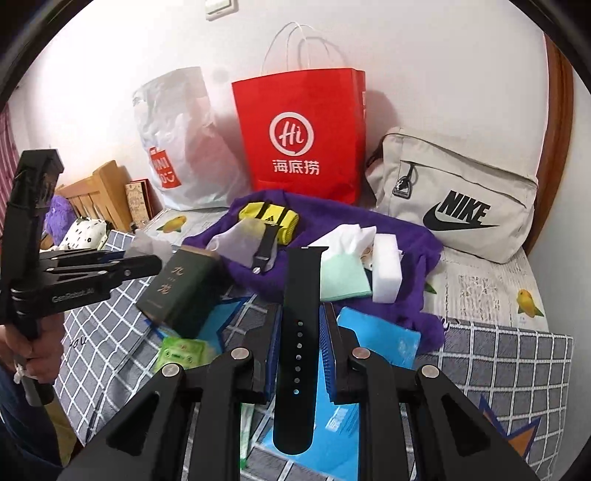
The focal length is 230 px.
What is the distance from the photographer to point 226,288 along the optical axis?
1.046 feet

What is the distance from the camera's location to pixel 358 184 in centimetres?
41.2

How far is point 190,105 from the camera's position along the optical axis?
12.91 inches

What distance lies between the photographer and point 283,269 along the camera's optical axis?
1.104ft

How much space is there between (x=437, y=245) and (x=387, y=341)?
8.79 inches

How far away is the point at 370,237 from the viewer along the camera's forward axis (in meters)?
0.309

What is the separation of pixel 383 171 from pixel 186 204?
43.2 centimetres

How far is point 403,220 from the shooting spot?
0.357 metres

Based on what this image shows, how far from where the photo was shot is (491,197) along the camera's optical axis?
0.892 ft

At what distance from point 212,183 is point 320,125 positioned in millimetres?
250

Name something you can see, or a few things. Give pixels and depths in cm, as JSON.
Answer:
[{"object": "black watch strap", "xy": [300, 326], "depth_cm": 11.4}]

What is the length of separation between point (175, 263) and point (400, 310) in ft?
0.986

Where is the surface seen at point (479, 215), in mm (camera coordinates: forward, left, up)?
(286, -294, 60)

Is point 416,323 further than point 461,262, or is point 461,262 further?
point 461,262

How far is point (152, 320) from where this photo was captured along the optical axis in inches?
9.77

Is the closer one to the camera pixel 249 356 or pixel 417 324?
pixel 249 356

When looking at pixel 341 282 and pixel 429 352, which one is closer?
pixel 429 352

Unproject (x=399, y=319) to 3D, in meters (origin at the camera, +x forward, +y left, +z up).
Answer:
(0.238, -0.115, -0.079)
